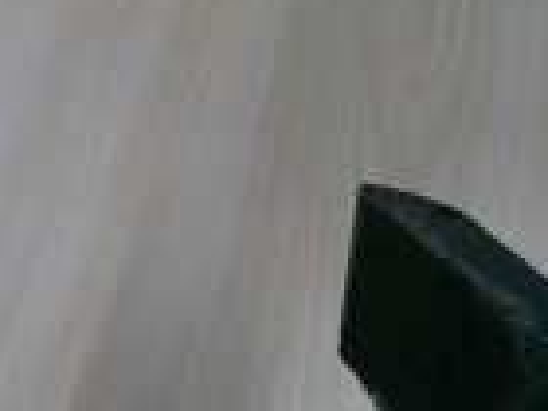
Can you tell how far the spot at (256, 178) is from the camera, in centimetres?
21.3 centimetres
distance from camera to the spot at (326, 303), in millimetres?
199 millimetres
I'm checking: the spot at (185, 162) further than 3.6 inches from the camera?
yes
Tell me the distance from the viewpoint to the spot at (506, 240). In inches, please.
8.6 inches
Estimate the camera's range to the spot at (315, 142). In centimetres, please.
22.2 centimetres
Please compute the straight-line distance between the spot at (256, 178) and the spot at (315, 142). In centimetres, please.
1.9 centimetres
